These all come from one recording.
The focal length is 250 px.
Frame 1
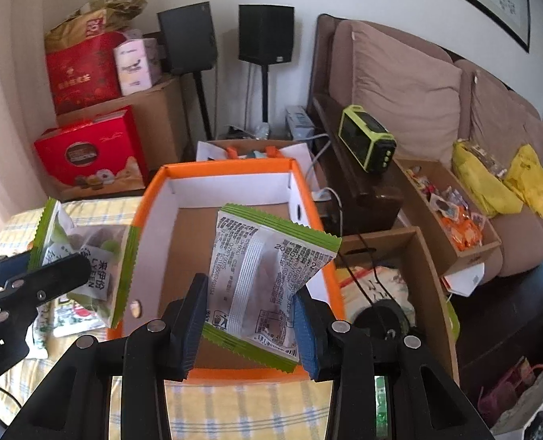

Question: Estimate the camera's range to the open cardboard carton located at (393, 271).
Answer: ~43.5cm

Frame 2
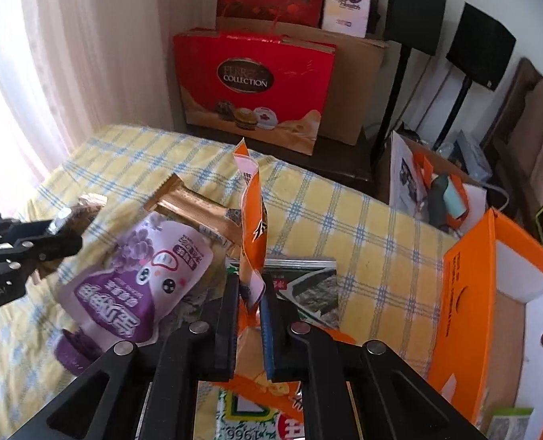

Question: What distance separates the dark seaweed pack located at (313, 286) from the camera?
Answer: ~15.3cm

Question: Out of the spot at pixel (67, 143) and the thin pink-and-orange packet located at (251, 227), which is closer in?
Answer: the thin pink-and-orange packet located at (251, 227)

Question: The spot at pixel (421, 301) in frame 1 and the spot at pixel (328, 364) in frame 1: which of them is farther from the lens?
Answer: the spot at pixel (421, 301) in frame 1

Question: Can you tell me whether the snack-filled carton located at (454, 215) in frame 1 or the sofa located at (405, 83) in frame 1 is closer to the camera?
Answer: the snack-filled carton

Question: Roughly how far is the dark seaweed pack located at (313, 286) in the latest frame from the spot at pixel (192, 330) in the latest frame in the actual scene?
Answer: ~9.5cm

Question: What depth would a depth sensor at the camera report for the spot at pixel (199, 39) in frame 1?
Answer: ~53.4cm

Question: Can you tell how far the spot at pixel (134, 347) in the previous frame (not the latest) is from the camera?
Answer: ~5.9cm

